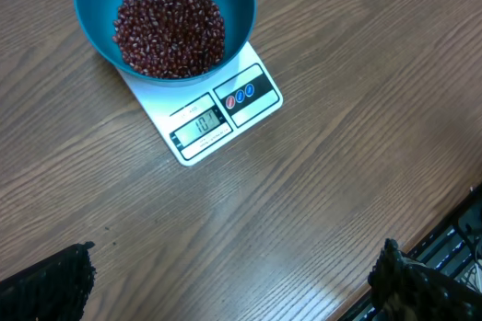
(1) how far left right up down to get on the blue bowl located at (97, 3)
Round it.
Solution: 14 centimetres to the left / 8 centimetres up
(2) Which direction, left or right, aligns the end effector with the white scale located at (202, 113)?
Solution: Left
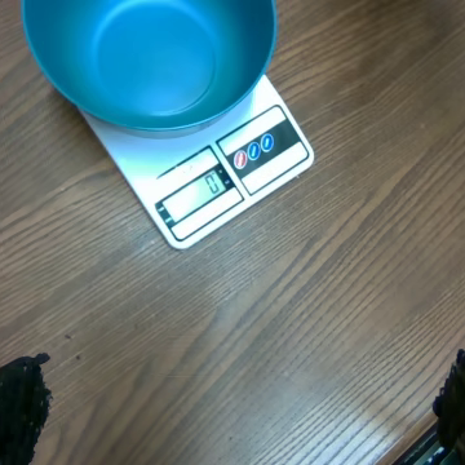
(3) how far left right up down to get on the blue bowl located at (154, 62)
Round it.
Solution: 8 centimetres to the left / 5 centimetres up
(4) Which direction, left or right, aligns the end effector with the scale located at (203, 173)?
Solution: Left
